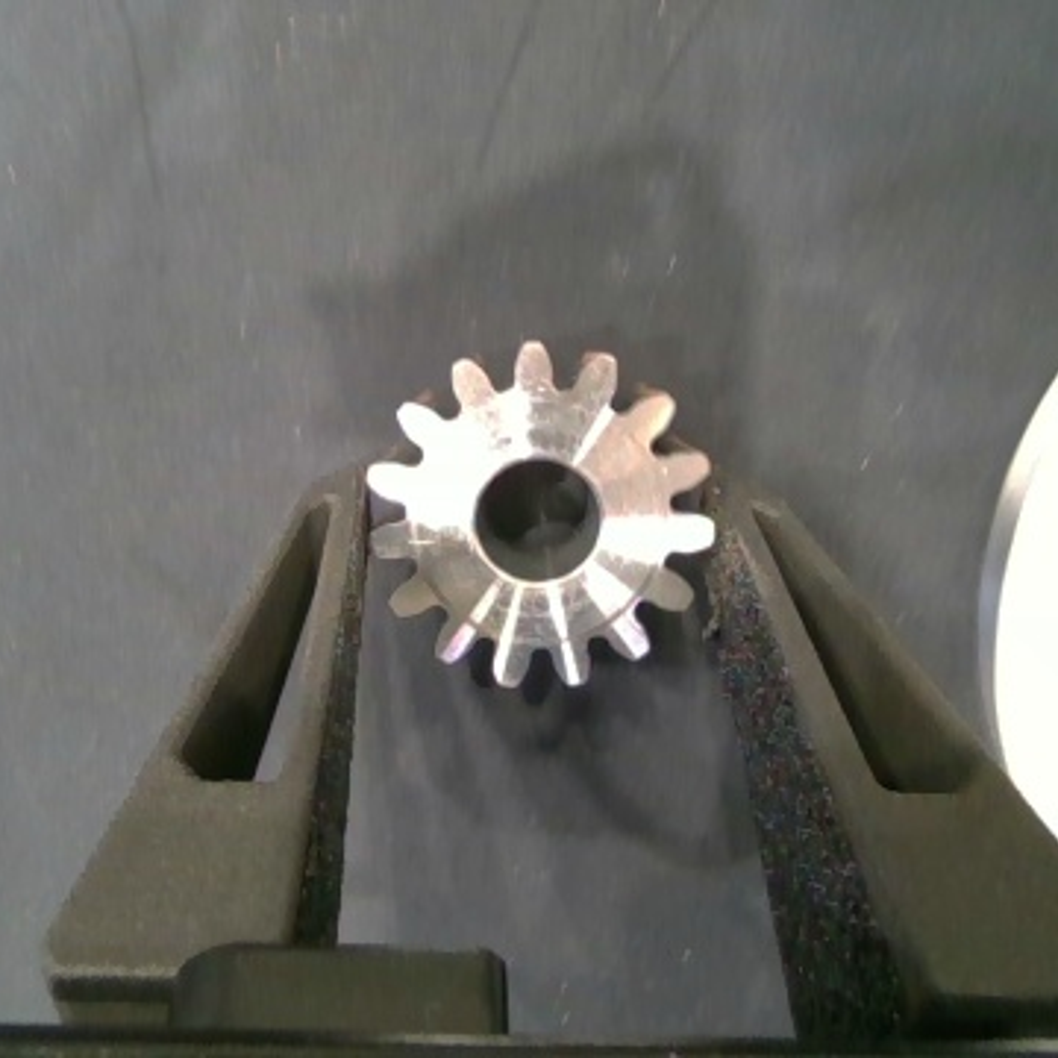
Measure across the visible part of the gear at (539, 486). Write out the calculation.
Physical span: about 3.8 cm
Edges: (532, 342), (548, 650)
Span in the image = sqrt((548 - 532)^2 + (650 - 342)^2) = 308 px
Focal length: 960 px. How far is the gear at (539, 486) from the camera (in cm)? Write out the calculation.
Depth = focal length * physical span / span in the image = 960 * 3.8 / 308 = 11.8 cm
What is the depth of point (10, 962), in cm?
16.4
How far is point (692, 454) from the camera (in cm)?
11.7
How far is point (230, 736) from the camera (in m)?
0.086
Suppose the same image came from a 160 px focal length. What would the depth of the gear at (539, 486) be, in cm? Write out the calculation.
Depth = focal length * physical span / span in the image = 160 * 3.8 / 308 = 2.0 cm
